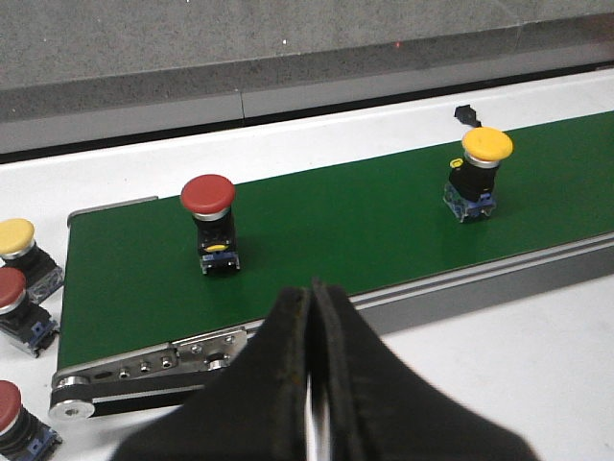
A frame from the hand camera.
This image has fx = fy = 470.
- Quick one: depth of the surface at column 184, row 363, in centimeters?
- 34.2 cm.
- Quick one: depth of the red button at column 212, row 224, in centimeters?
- 33.1 cm.
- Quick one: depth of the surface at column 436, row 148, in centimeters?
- 47.7 cm.
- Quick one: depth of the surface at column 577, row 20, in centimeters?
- 63.2 cm.
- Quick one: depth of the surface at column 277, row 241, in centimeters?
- 39.6 cm.
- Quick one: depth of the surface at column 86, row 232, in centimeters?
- 40.6 cm.
